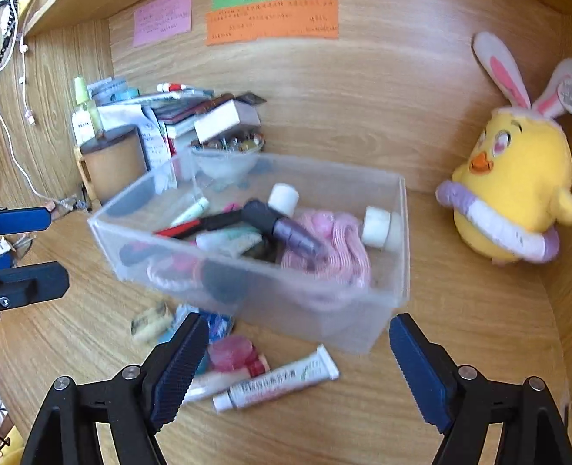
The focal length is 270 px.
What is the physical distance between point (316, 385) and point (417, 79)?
1.188 ft

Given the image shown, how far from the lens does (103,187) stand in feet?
1.007

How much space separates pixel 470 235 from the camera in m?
0.234

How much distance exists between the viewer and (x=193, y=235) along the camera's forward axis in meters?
0.268

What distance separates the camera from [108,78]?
410 mm

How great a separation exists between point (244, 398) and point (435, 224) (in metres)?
0.292

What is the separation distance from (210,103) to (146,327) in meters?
0.294

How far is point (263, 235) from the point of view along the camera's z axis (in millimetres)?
231

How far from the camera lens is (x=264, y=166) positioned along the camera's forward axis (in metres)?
0.289

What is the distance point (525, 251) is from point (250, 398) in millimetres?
249

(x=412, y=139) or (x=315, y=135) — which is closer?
(x=412, y=139)

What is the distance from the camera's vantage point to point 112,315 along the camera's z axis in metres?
0.207

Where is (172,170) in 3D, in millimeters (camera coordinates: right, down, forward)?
(-133, -73, 289)

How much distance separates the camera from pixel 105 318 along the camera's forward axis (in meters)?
0.203

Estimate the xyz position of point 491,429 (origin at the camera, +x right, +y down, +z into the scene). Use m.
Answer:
(0.147, 0.140, 0.109)

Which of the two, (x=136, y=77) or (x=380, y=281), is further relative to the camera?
(x=136, y=77)

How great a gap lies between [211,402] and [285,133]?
36.8 centimetres

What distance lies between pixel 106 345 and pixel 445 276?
1.076ft

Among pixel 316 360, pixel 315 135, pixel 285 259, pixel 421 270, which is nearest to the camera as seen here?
pixel 316 360

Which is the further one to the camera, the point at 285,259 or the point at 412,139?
the point at 412,139

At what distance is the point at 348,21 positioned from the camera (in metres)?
0.265

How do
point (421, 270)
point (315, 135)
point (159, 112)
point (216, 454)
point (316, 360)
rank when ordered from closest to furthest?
point (216, 454) < point (316, 360) < point (421, 270) < point (159, 112) < point (315, 135)

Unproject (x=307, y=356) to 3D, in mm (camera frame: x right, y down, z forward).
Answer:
(15, 90, 180)
